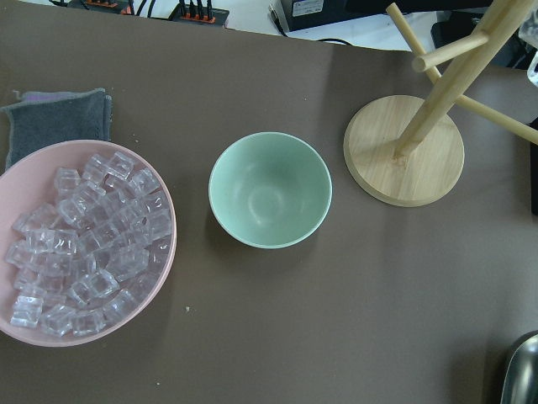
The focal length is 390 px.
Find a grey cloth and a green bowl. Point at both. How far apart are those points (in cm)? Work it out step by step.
Grey cloth: pixel (47, 118), depth ≈ 50.2 cm
Green bowl: pixel (270, 181), depth ≈ 46.9 cm
Difference across the image ≈ 30.0 cm
Depth difference = 50.2 − 46.9 = 3.3 cm
Straight-line distance = √(difference across the image² + depth difference²) = √(30.0² + 3.3²) = 30.2 cm
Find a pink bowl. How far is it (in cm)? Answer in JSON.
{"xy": [27, 187], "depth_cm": 41.1}
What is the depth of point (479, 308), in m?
0.44
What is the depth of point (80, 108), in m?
0.50
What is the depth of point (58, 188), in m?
0.43
